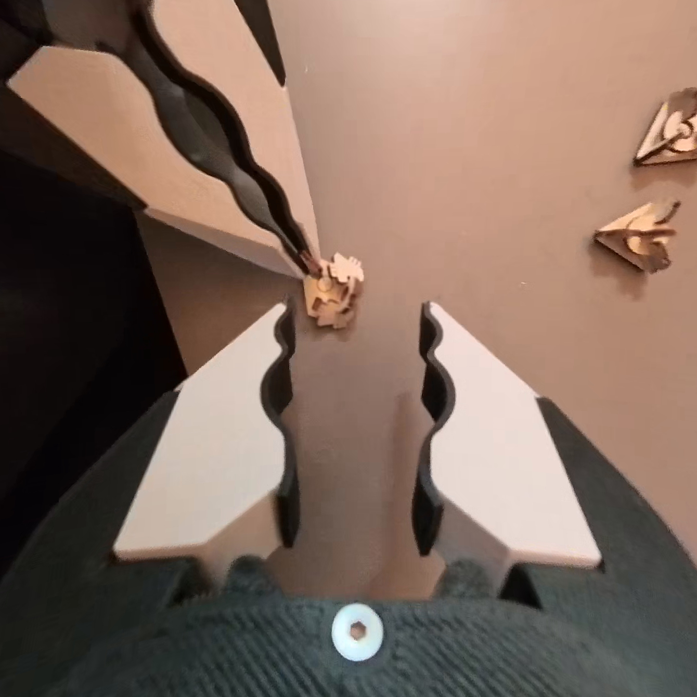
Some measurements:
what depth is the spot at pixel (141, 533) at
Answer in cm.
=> About 6.6 cm
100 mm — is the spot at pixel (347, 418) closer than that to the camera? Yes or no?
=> No
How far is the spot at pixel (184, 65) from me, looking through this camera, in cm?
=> About 12.0 cm
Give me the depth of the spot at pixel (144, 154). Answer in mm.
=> About 123 mm
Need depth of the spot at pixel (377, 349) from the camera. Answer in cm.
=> About 20.1 cm
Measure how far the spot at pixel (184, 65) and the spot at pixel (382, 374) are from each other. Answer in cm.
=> About 13.9 cm
